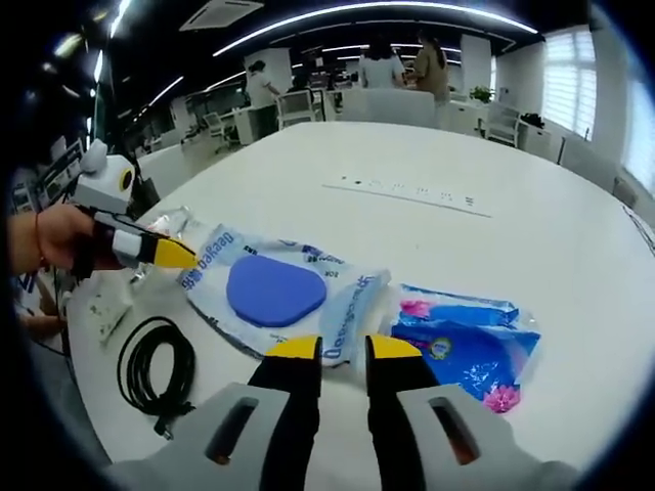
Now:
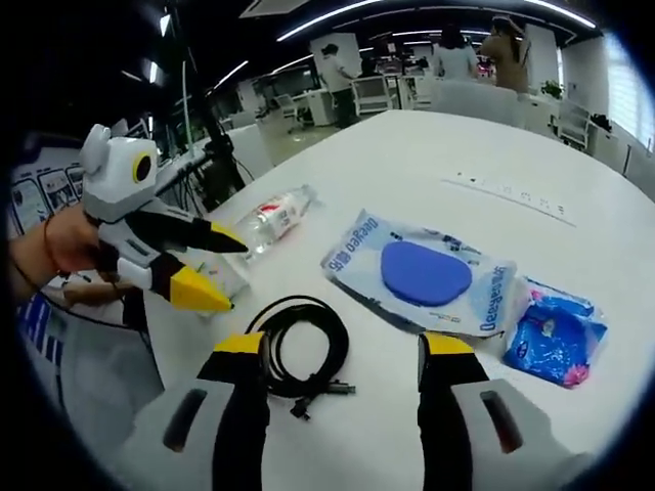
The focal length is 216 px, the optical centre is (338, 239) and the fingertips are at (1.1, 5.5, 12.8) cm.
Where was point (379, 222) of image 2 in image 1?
[234, 236]
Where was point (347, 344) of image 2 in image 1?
[193, 365]
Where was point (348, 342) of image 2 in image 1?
[195, 363]
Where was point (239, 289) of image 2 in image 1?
[123, 314]
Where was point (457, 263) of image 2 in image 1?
[311, 276]
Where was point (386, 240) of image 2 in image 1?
[239, 255]
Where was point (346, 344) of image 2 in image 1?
[192, 366]
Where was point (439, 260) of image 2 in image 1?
[291, 273]
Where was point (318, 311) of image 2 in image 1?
[171, 332]
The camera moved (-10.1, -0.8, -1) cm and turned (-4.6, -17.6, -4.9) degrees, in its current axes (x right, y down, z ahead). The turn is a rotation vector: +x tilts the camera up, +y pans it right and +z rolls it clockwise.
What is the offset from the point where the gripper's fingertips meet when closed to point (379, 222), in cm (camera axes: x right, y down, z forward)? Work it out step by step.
Match in image 1: (234, 236)
Lens distortion: too large to triangulate
Estimated depth ≈ 28.9 cm
Right of the camera = (x − centre x) × depth ÷ focal length = (379 − 338) × 28.9 ÷ 216 = 5.5 cm
Down from the camera = (y − centre y) × depth ÷ focal length = (222 − 239) × 28.9 ÷ 216 = -2.3 cm
From the fingertips = (right, down, depth) − fingertips = (5.5, -2.3, 28.9) − (1.1, 5.5, 12.8) = (4.4, -7.8, 16.1) cm
Would closing now pinch that exact spot? no
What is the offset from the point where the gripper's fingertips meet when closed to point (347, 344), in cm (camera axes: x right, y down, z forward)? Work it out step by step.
Match in image 1: (193, 365)
Lens distortion: too large to triangulate
Estimated depth ≈ 18.7 cm
Right of the camera ≈ 0.9 cm
Down from the camera ≈ 9.9 cm
From the fingertips = (right, down, depth) − fingertips = (0.9, 9.9, 18.7) − (1.1, 5.5, 12.8) = (-0.2, 4.4, 5.9) cm
Would closing now pinch that exact spot? no
